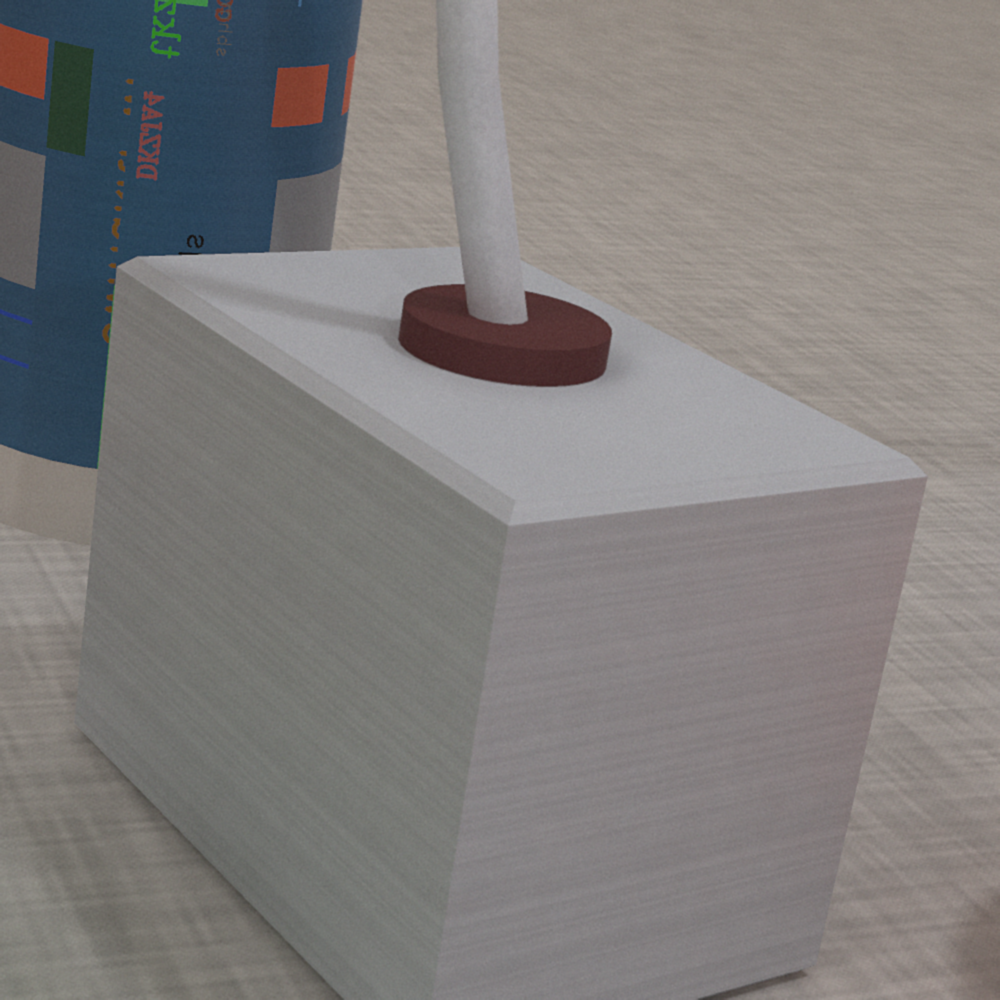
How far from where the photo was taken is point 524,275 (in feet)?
1.13

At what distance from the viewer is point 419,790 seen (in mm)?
272

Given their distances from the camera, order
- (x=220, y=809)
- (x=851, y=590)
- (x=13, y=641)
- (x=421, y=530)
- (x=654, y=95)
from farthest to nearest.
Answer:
(x=654, y=95) > (x=13, y=641) > (x=220, y=809) > (x=851, y=590) > (x=421, y=530)

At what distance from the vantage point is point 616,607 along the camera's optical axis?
267mm

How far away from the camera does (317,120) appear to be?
410 mm

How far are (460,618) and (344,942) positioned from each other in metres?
0.05

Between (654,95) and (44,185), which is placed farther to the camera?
(654,95)

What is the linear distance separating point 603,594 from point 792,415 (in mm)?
48

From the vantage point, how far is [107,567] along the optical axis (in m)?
0.34

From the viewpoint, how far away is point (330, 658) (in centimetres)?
28.6

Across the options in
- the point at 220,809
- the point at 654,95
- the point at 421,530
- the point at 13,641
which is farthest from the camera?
the point at 654,95

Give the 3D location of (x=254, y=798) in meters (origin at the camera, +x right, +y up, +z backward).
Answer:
(-0.033, -0.040, -0.306)

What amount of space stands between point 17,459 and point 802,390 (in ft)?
0.76

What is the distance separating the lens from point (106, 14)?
38.6cm

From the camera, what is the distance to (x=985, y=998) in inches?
12.54

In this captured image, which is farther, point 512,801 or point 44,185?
point 44,185

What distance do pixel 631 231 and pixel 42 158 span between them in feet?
1.10

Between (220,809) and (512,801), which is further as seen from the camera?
(220,809)

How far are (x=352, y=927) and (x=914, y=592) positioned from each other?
20.2cm

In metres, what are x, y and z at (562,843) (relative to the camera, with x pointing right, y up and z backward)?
(0.008, -0.041, -0.277)

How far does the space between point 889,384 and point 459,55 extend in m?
0.33

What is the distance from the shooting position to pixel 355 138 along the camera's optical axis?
77.7 centimetres

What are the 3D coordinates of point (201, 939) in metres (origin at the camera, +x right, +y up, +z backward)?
(-0.039, -0.058, -0.303)
